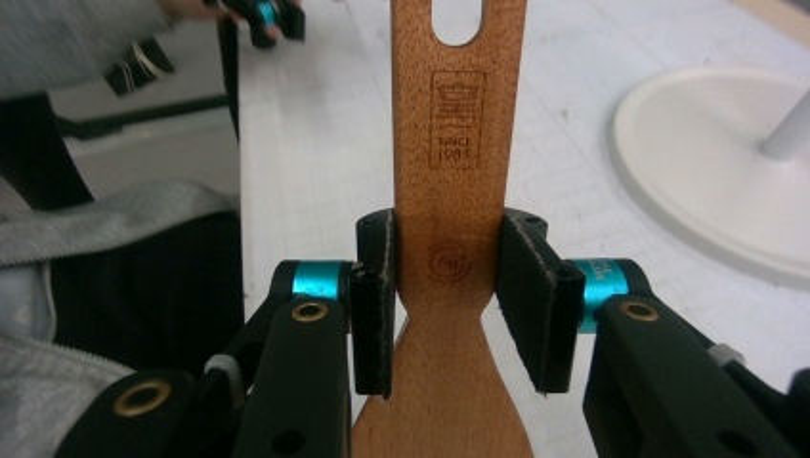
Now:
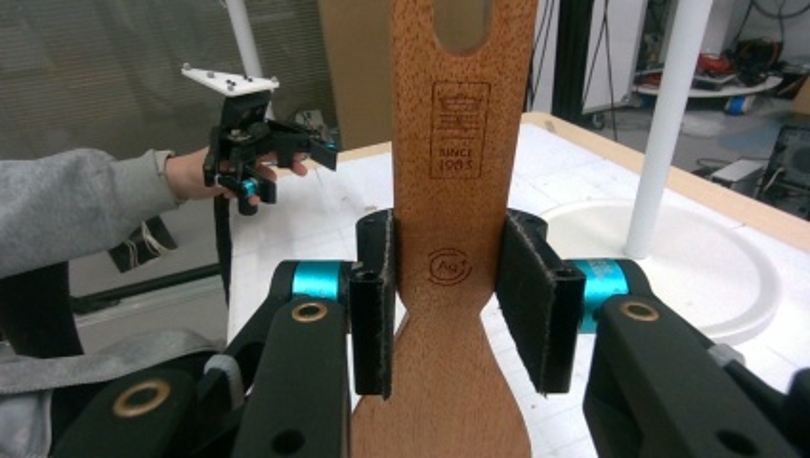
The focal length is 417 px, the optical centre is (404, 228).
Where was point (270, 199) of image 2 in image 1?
[295, 34]
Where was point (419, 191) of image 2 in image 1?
moved
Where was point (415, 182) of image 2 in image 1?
moved
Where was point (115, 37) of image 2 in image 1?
out of view
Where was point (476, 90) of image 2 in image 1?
moved
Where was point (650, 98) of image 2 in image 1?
out of view
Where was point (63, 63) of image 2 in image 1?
out of view
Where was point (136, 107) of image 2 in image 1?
out of view
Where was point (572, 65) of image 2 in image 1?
out of view
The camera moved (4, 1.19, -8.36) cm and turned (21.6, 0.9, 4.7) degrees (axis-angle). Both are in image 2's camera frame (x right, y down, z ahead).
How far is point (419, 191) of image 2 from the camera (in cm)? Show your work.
In image 1: it moved, so can't triangulate
Estimated depth ≈ 8.7 cm
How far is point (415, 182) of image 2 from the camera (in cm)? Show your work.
In image 1: it moved, so can't triangulate
Estimated depth ≈ 8.6 cm
